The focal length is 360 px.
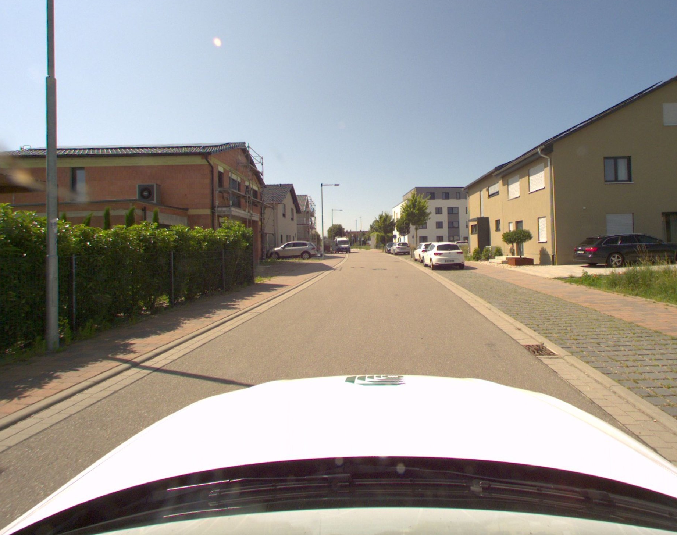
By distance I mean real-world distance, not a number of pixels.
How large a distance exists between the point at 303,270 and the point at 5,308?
558 inches

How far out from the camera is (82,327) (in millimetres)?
6249

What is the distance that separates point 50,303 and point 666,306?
35.2 feet

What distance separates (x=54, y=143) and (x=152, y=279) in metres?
3.36

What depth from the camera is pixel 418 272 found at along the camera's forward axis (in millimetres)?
17765

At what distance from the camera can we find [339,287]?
1214cm

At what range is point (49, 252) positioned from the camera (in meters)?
5.50

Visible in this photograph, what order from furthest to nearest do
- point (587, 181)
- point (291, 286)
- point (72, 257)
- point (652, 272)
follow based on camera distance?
point (587, 181) → point (291, 286) → point (652, 272) → point (72, 257)

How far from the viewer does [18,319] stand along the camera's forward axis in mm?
5235

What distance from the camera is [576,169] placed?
658 inches

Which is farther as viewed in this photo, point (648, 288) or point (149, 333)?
point (648, 288)

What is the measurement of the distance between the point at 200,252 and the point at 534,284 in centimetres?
1021

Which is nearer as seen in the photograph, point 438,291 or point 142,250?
point 142,250

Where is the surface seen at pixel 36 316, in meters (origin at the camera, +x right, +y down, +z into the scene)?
(-4.24, 0.66, 5.53)

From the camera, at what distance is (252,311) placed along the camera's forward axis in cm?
814

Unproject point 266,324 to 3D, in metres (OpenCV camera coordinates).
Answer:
(-1.31, 1.03, 6.92)

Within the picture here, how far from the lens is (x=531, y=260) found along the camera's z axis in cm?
1806

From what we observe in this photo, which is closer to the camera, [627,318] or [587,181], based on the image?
[627,318]

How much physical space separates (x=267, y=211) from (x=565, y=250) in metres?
25.0

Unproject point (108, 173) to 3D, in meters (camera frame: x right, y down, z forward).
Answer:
(-11.55, -4.75, 18.87)

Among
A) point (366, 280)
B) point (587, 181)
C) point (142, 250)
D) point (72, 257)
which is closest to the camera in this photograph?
point (72, 257)

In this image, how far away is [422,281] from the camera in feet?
45.1

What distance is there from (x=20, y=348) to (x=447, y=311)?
23.1 feet
